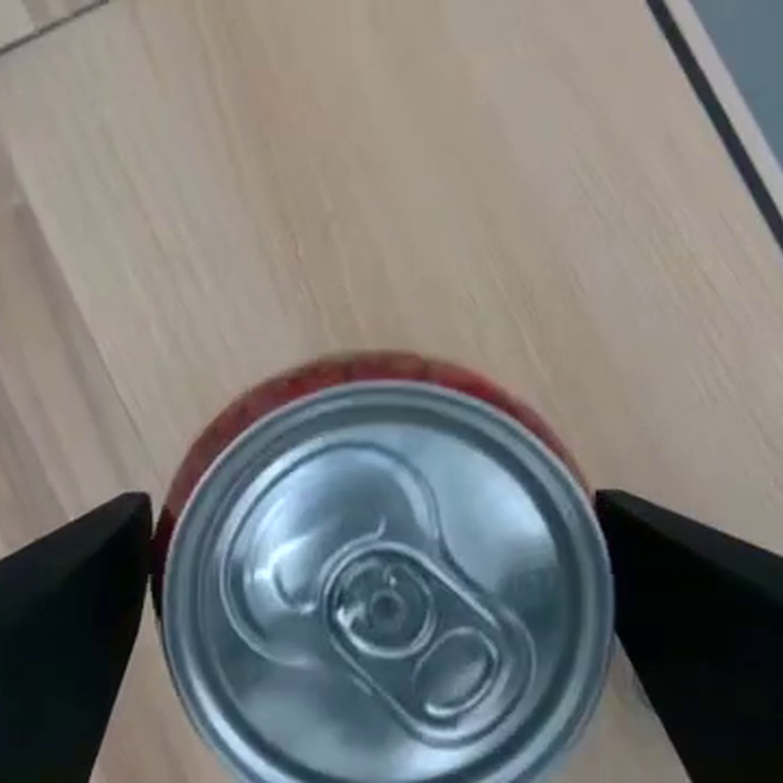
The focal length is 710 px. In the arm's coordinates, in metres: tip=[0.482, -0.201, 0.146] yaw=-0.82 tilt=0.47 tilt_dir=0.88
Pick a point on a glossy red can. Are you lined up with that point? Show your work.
Glossy red can: pixel (370, 577)
Spot straight below the gripper: (378, 513)
Gap right in the image ~ -0.002 m
Gap up in the image ~ -0.005 m
Image right, in the arm's axes = (cos(yaw), sin(yaw)) = (cos(-0.82), sin(-0.82)) = (0.682, -0.731)
Image up, in the arm's axes = (-sin(yaw), cos(yaw)) = (0.731, 0.682)
Move = gap right * image right + gap up * image up = -0.002 * (0.682, -0.731) + (-0.005) * (0.731, 0.682) = (-0.005, -0.002) m
New position = tip + move = (0.482, -0.201) + (-0.005, -0.002) = (0.477, -0.203) m
Distance to move = sqrt((-0.005)**2 + (-0.002)**2) = 0.005 m
Lined up (within 0.02 m)? 0.005 < 0.02, so yes
